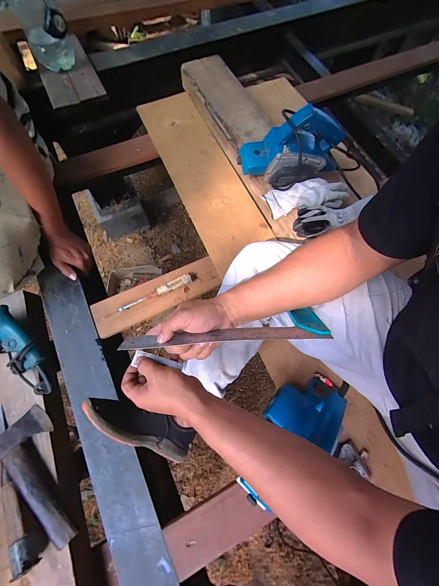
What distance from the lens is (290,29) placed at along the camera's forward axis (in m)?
1.169

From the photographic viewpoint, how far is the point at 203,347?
35.3 cm

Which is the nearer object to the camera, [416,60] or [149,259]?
[416,60]

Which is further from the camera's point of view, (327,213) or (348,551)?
(327,213)

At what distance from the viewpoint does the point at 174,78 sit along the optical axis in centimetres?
112.5

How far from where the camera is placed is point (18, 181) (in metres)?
0.524

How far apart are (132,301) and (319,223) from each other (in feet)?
1.668

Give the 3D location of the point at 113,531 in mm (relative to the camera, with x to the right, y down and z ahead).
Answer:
(-210, 471, 480)

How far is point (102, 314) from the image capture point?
2.019 ft

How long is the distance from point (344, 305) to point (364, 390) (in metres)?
0.168

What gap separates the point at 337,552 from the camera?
0.240 meters

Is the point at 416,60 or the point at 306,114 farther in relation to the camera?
the point at 416,60

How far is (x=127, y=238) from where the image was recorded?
171.9 centimetres

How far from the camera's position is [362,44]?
4.842 ft

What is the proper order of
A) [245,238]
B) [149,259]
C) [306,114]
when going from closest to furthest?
[306,114]
[245,238]
[149,259]

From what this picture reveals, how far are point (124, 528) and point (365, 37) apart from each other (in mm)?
2423

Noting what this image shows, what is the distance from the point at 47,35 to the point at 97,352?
1002 millimetres

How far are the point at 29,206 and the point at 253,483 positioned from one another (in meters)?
0.695

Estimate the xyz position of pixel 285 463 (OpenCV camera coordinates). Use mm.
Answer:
(77, 197, 281)

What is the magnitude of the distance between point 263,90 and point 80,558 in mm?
1454

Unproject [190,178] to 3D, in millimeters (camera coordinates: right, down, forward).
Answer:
(-90, -352, 751)

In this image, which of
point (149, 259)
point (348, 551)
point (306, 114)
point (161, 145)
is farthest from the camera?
point (149, 259)

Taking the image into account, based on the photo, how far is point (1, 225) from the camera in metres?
0.522
